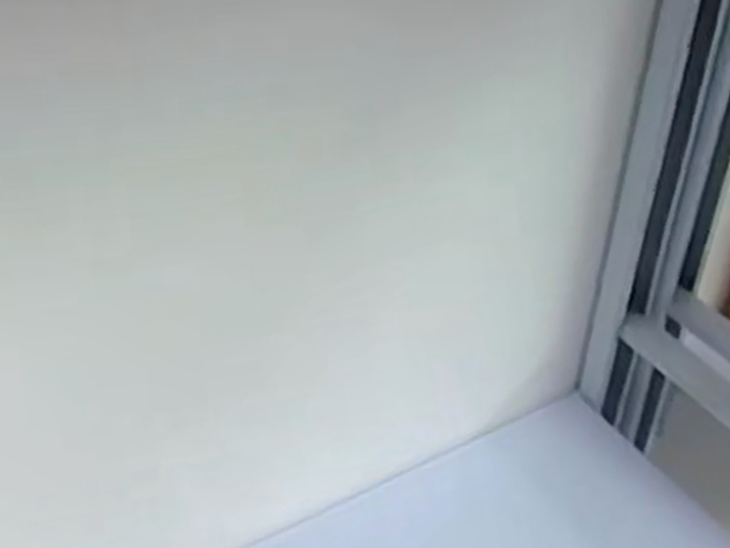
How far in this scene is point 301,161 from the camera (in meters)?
0.77

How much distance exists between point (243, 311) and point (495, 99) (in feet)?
0.79

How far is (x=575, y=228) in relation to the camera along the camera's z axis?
0.85 metres

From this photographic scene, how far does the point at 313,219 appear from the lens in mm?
782

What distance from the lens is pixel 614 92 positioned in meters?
0.79

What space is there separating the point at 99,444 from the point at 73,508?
1.92 inches

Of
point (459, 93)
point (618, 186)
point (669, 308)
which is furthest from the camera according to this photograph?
point (669, 308)

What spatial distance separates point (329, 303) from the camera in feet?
2.60

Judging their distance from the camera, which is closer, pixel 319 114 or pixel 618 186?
pixel 319 114

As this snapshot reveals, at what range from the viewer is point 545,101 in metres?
0.77

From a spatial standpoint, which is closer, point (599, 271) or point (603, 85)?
point (603, 85)

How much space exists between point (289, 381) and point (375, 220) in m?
0.14

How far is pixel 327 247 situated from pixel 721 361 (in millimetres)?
383

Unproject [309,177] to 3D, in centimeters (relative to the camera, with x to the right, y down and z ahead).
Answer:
(-3.9, -6.9, 77.3)

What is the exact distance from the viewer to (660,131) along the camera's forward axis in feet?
2.65

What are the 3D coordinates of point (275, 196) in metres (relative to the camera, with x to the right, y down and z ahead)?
(-0.063, -0.055, 0.775)

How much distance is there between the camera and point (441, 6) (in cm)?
72.5

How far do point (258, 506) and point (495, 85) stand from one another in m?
0.36

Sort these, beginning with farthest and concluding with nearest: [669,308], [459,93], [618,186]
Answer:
[669,308]
[618,186]
[459,93]

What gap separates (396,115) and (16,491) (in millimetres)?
373

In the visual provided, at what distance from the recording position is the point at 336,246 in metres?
0.79

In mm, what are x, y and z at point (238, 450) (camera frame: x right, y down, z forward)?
(-95, 133, 798)
